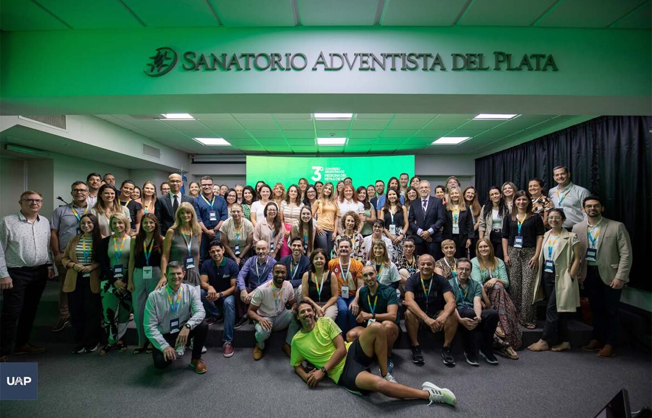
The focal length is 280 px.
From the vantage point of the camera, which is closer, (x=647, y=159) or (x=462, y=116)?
(x=647, y=159)

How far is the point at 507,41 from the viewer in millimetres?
2410

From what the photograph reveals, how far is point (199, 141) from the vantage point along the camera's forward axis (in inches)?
286

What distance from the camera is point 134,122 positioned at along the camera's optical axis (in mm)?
5562

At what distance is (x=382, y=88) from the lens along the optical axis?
242cm

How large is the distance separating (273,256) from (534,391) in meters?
3.00

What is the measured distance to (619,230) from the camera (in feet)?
10.0

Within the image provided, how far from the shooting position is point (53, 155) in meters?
5.77

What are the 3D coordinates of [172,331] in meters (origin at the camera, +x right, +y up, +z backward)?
(-1.50, -1.20, -2.72)

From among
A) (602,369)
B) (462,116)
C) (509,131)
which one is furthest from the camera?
(509,131)

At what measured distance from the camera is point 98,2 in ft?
6.99

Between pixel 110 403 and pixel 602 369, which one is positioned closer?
pixel 110 403

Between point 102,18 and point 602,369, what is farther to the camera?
point 602,369

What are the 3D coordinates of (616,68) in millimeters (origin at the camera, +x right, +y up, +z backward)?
(2478, 1197, -2375)

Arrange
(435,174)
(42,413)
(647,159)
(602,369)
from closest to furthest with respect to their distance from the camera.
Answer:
(42,413), (602,369), (647,159), (435,174)

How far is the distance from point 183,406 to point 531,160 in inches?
290

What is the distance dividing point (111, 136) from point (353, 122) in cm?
497

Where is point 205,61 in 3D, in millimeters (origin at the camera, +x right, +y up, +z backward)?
(-1053, 1286, -2426)

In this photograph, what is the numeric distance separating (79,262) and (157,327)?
1.26 meters

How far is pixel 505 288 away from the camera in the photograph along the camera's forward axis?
11.0 feet

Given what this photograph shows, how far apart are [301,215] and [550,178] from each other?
518 centimetres

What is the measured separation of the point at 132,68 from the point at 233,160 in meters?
6.67

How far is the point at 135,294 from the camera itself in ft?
9.75
